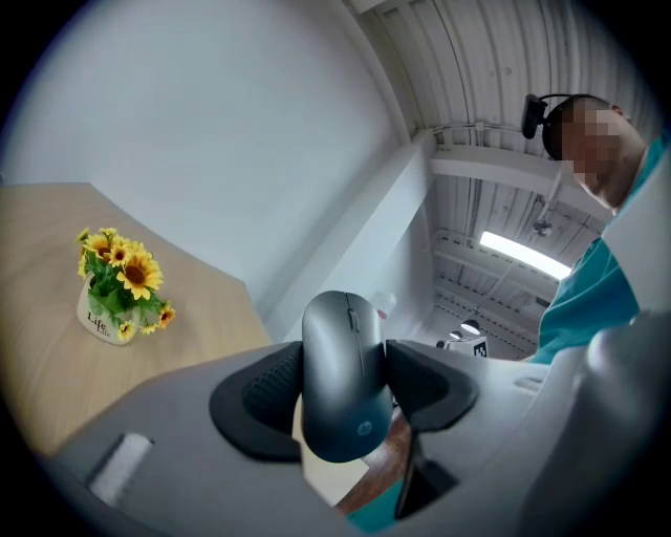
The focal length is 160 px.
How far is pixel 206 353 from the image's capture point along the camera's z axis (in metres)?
0.274

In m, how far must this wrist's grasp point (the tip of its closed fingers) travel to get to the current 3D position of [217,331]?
0.452

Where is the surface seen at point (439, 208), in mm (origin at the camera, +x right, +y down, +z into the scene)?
(1556, -907, 2113)

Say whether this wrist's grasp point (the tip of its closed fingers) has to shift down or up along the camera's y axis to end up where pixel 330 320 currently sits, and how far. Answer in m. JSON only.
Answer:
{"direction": "up", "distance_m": 0.023}

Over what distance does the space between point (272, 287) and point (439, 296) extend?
16.771 feet

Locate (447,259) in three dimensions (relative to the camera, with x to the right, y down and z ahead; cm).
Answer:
(236.1, -16.6, 305.3)

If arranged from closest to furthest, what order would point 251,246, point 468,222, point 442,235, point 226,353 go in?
1. point 226,353
2. point 251,246
3. point 468,222
4. point 442,235

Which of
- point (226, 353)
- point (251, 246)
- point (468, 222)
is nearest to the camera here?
point (226, 353)

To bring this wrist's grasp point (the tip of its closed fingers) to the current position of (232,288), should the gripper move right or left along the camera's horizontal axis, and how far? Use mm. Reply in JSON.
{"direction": "left", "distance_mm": 507}

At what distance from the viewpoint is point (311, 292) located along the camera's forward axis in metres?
0.989

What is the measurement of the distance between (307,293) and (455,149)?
1.925 m

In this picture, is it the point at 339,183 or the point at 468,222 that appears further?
the point at 468,222

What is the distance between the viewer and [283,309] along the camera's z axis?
1.037 meters

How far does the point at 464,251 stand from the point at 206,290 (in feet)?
10.956

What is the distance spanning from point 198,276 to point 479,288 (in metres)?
4.650

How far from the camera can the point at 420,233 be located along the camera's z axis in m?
2.271

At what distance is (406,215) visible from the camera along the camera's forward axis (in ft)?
4.325

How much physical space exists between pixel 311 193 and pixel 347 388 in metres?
1.036

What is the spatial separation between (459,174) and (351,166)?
42.20 inches

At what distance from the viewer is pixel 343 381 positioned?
7.0 cm

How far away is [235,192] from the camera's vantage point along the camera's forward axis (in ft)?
2.175

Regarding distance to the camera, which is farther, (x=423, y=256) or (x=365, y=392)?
(x=423, y=256)

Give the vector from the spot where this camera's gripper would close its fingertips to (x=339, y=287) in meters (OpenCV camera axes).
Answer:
(-0.001, 0.089, 0.970)

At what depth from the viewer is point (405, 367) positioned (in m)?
0.070

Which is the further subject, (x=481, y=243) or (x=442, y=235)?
(x=442, y=235)

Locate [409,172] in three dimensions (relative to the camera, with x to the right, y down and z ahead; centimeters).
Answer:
(59.6, -79.5, 115.1)

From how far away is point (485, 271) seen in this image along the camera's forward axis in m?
2.073
